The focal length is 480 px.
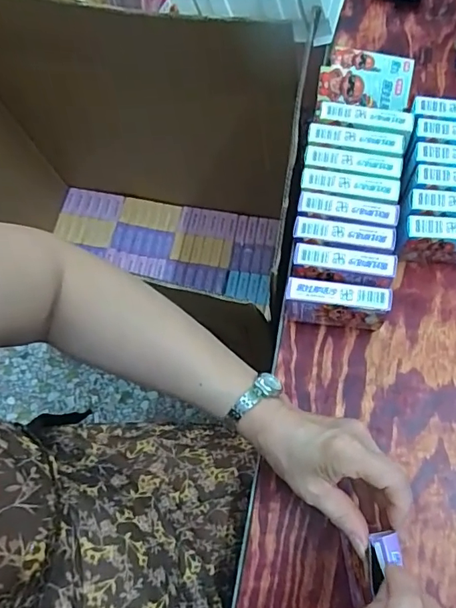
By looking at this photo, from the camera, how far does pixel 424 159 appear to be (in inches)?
17.69

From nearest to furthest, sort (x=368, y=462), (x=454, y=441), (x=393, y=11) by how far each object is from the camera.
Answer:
(x=368, y=462)
(x=454, y=441)
(x=393, y=11)

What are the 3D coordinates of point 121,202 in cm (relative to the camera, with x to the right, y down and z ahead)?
(-21.8, -21.7, 115.5)

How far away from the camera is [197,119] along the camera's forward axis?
0.816 m

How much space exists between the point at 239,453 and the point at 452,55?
51.6cm

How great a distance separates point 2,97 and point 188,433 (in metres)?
0.724

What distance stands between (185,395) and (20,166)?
2.535ft

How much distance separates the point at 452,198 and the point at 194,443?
1.149 ft

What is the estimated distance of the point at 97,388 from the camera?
3.724 ft

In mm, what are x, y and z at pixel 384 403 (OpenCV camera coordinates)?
(155, 98, 440)

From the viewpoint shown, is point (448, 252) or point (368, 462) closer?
point (368, 462)

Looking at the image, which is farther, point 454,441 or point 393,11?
point 393,11

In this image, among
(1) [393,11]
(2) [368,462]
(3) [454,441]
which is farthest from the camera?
(1) [393,11]

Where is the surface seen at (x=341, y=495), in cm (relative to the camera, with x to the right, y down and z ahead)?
(8.7, 14.2, 33.6)

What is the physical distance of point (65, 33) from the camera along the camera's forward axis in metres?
0.686

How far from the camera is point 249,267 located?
3.472 feet

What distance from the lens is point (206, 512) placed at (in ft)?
1.503

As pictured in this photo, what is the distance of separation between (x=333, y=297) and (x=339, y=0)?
1.275 feet

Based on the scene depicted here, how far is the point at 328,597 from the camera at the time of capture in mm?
390

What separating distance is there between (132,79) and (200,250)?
0.410 meters

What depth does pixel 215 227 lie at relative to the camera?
110.7 cm

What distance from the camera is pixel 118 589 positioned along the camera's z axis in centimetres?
34.9
